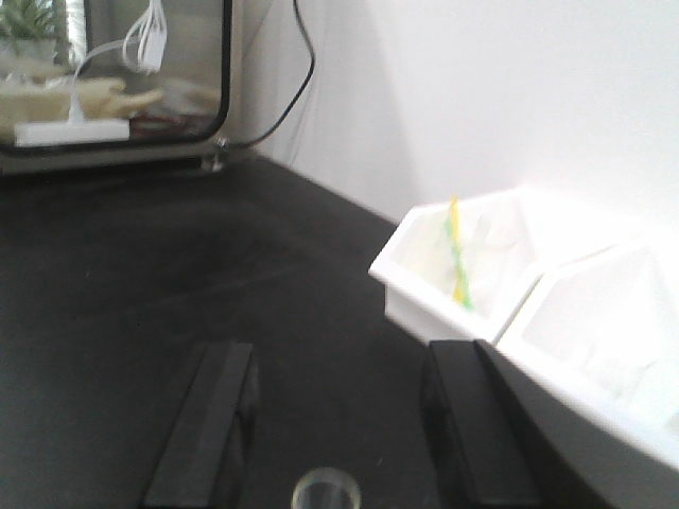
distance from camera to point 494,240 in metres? Maybe 0.636 metres.
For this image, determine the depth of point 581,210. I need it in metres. Looks like 0.616 metres.
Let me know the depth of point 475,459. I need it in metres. It's about 0.081 metres away.
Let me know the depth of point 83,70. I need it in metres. Maybe 0.860 metres.
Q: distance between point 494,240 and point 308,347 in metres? Somewhere around 0.263 metres.
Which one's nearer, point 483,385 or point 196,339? Point 483,385 is nearer the lens.
